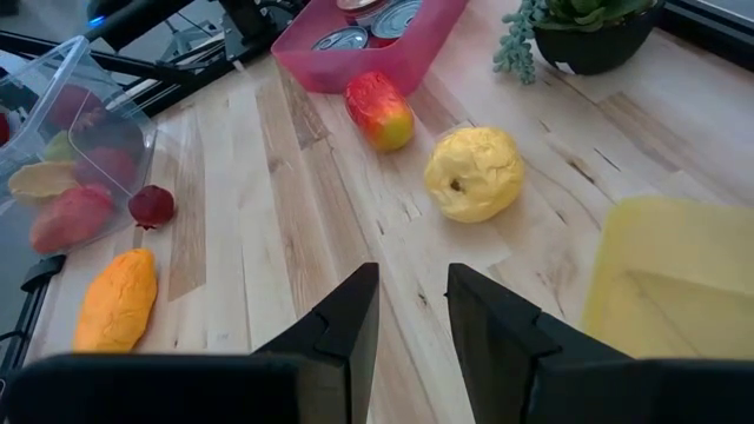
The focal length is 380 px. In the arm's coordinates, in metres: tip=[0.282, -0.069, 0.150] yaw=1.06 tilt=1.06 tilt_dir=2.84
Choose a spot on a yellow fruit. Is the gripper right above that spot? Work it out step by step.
Yellow fruit: pixel (475, 166)
Going straight down, the gripper lands at: (491, 402)
Gap right in the image: about 0.020 m (measured in the arm's xy plane; from this camera angle, the point appears left of the landing spot)
Gap up in the image: about 0.135 m
Image right, in the arm's axes = (cos(yaw), sin(yaw)) = (cos(1.06), sin(1.06)) = (0.489, 0.872)
Image up, in the arm's axes = (-sin(yaw), cos(yaw)) = (-0.872, 0.489)
Move = gap right * image right + gap up * image up = 0.020 * (0.489, 0.872) + 0.135 * (-0.872, 0.489) = (-0.108, 0.083) m
New position = tip + move = (0.282, -0.069) + (-0.108, 0.083) = (0.174, 0.014) m
Length of the move = sqrt((-0.108)^2 + 0.083^2) = 0.136 m
Lined up (within 0.02 m)? 0.136 >= 0.02, so no
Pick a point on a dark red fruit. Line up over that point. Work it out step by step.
Dark red fruit: pixel (150, 204)
Going straight down, the gripper lands at: (491, 402)
Gap right in the image: about -0.339 m
Gap up in the image: about 0.225 m
Image right, in the arm's axes = (cos(yaw), sin(yaw)) = (cos(1.06), sin(1.06)) = (0.489, 0.872)
Image up, in the arm's axes = (-sin(yaw), cos(yaw)) = (-0.872, 0.489)
Move = gap right * image right + gap up * image up = -0.339 * (0.489, 0.872) + 0.225 * (-0.872, 0.489) = (-0.362, -0.186) m
New position = tip + move = (0.282, -0.069) + (-0.362, -0.186) = (-0.080, -0.255) m
Length of the move = sqrt((-0.362)^2 + (-0.186)^2) = 0.407 m
Already lined up (within 0.02 m)? 0.407 >= 0.02, so no
